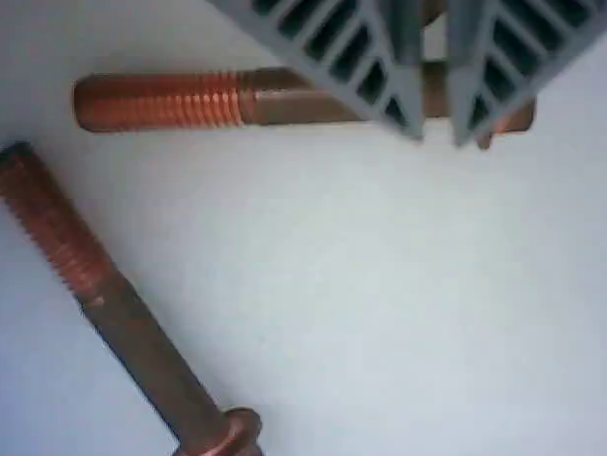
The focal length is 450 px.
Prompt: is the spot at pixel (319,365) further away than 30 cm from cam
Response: No.

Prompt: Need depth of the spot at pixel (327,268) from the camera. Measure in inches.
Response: Around 5.8 in.

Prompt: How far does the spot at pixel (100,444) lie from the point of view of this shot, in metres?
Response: 0.145 m.

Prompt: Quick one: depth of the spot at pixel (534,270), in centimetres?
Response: It's 14.5 cm away.

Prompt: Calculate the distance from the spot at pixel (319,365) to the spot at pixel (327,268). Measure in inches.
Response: That's roughly 1.3 in.

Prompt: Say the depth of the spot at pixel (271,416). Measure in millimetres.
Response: The depth is 149 mm.

